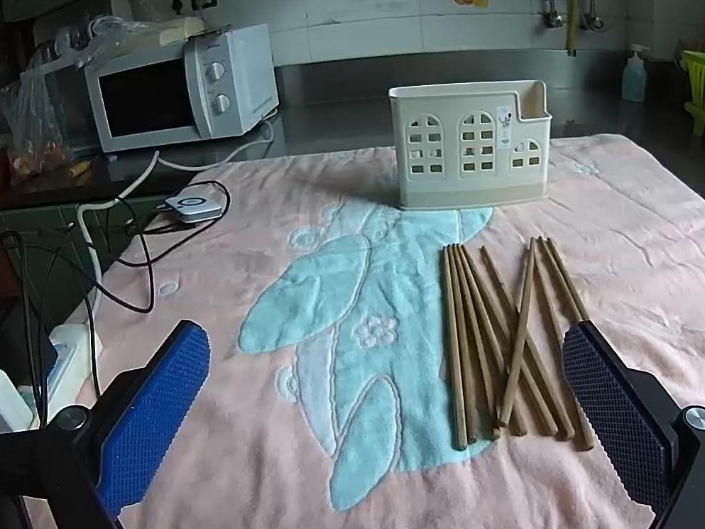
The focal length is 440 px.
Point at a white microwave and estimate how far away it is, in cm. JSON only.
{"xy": [184, 94], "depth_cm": 91.9}
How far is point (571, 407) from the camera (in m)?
0.259
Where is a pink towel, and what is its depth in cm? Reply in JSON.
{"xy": [667, 311], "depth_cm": 32.7}
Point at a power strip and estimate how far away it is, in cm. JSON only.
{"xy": [69, 370], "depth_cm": 27.6}
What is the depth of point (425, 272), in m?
0.423
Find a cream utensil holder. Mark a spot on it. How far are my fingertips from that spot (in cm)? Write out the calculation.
Where the fingertips would meet: pixel (385, 315), depth: about 13.1 cm
Cream utensil holder: pixel (469, 148), depth: about 51.0 cm
Ahead = object depth - fingertip depth = 51.0 - 13.1 = 37.9 cm
Right of the fingertips: about 9.8 cm
Down from the fingertips: about -9.8 cm
Straight-line distance = sqrt(ahead^2 + right^2 + down^2) = sqrt(37.9^2 + 9.8^2 + (-9.8)^2) = 40.4 cm
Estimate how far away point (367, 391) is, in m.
0.297
